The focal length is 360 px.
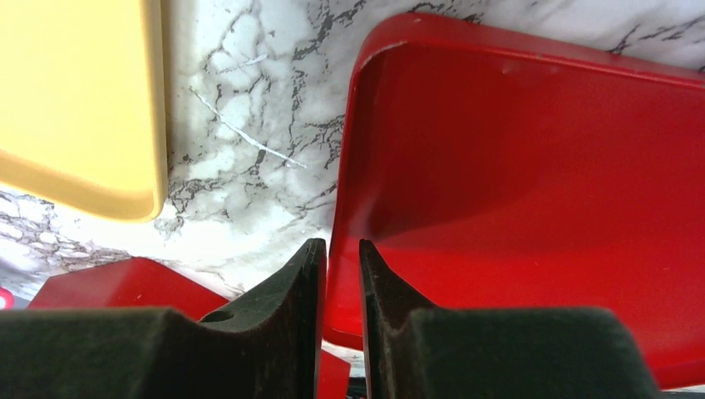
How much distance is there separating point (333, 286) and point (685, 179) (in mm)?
153

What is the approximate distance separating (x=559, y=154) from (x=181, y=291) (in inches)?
9.48

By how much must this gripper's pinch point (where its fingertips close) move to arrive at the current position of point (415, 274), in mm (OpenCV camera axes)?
(34, 16, 24)

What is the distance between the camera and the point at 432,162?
10.8 centimetres

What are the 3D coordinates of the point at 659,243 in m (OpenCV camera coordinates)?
(0.103, 0.014, 0.120)

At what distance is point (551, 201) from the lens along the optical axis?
0.371 ft

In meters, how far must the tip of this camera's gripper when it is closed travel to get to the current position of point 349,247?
0.010

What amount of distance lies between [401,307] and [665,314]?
15.6cm

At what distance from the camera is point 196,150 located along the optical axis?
0.130 meters

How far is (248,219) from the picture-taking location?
0.164 metres

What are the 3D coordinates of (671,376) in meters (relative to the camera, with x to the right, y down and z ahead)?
(0.186, 0.103, 0.210)

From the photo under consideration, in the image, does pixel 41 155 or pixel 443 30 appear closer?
pixel 443 30

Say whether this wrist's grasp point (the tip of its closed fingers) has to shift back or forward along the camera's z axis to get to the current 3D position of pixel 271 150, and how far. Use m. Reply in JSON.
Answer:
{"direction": "back", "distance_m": 0.028}

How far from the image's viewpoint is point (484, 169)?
0.107 meters

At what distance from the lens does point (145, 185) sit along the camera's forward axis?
14.9 cm

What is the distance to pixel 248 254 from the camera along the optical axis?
197 mm

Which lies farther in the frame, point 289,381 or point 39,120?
point 39,120

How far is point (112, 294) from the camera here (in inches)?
8.83

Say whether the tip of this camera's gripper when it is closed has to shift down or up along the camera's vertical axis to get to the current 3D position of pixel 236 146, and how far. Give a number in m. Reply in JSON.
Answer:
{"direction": "up", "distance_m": 0.038}

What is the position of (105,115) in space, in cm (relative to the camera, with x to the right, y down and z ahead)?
(-8.4, -2.9, 12.0)

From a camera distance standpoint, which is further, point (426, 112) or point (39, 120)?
point (39, 120)

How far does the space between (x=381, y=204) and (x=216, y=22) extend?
0.247ft

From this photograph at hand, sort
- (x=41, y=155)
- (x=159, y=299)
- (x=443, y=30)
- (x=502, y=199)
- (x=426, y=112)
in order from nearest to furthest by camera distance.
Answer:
(x=443, y=30), (x=426, y=112), (x=502, y=199), (x=41, y=155), (x=159, y=299)

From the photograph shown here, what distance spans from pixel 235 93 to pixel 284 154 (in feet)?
0.085

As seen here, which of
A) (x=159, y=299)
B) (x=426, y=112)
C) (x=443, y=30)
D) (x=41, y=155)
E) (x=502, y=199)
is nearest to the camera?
(x=443, y=30)

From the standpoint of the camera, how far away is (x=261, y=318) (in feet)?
0.230

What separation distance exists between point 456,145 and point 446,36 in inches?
1.44
